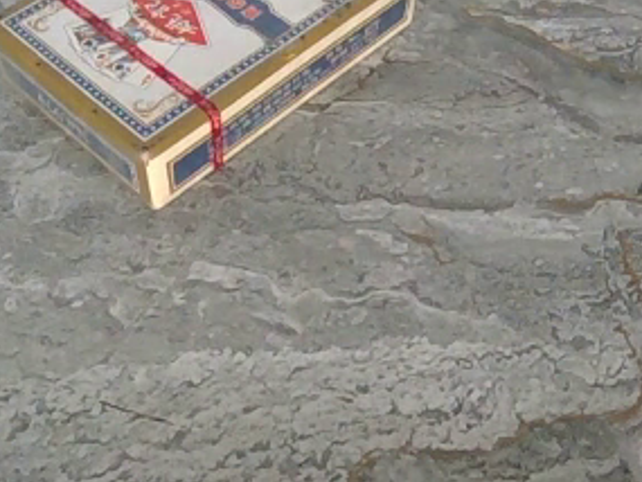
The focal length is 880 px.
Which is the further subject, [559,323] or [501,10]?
[501,10]

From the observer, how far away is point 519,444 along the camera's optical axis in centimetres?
16.5

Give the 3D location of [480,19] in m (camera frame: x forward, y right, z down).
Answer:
(0.231, 0.042, -0.058)

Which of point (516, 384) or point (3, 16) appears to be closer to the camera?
point (516, 384)

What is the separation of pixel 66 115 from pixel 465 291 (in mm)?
94

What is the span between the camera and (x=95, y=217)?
0.188 metres

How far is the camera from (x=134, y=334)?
173 millimetres

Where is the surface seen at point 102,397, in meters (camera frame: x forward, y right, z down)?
(0.165, -0.041, 0.029)

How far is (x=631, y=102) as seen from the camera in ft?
0.710

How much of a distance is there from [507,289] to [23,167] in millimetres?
109

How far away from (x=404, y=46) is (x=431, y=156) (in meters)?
0.037

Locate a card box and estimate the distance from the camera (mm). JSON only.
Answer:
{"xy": [208, 30], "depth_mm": 197}

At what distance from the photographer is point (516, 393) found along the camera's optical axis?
6.72 inches

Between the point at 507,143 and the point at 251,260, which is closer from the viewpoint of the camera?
the point at 251,260

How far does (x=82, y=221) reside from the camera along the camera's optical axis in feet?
0.615

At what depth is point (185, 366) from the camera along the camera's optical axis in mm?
170

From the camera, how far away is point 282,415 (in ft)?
0.542

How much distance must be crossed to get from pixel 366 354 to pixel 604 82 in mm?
98
